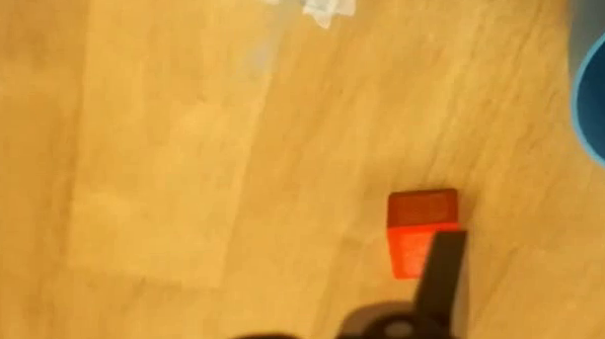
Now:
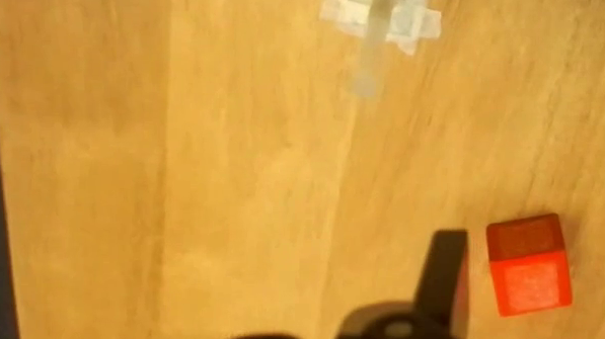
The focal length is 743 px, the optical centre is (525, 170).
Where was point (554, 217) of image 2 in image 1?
[453, 191]
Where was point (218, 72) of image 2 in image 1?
[138, 24]
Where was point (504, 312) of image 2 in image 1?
[398, 275]
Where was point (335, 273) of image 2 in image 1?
[242, 225]
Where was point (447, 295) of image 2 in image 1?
on the gripper
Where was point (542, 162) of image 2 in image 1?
[444, 140]
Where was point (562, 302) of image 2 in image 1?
hidden
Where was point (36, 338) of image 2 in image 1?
out of view
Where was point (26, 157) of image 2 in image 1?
out of view
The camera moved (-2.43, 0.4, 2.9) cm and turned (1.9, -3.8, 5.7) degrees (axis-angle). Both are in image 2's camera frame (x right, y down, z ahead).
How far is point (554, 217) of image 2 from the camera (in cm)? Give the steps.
Same point in image 1: (453, 191)
Lens distortion: small
Corrected for the turn = (453, 191) rotated by (-1.9, 3.8, -5.7) degrees = (506, 220)
Shift in x = 506 - 554 = -48 px
Pixels from centre = 506 - 525 = -19 px
Depth = (focal length * move right - pixels from centre * move ahead) / shift = (743 * (-2.43) - (-19) * 2.9) / (-48) = (-1805.49 - (-55.1)) / (-48) = -1750.39 / (-48) = 36.5 cm
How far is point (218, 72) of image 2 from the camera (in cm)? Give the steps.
Same point in image 1: (138, 24)
Lens distortion: small
Corrected for the turn = (138, 24) rotated by (-1.9, 3.8, -5.7) degrees = (190, 89)
Shift in x = 190 - 218 = -28 px
Pixels from centre = 190 - 525 = -335 px
Depth = (focal length * move right - pixels from centre * move ahead) / shift = (743 * (-2.43) - (-335) * 2.9) / (-28) = (-1805.49 - (-971.5)) / (-28) = -833.99 / (-28) = 29.8 cm
